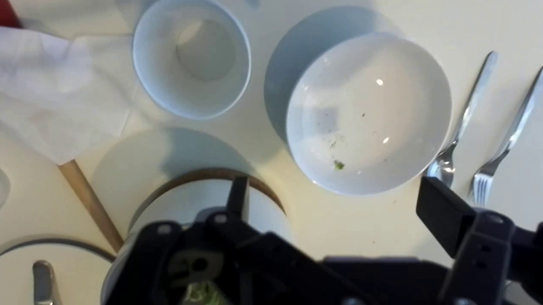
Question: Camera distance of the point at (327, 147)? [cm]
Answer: 38.3 cm

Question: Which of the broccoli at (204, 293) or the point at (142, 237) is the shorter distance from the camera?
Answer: the point at (142, 237)

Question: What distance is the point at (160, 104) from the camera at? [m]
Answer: 0.241 m

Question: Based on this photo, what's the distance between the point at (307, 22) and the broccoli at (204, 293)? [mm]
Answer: 347 mm

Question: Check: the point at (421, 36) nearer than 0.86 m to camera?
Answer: yep

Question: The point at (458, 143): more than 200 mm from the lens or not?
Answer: yep

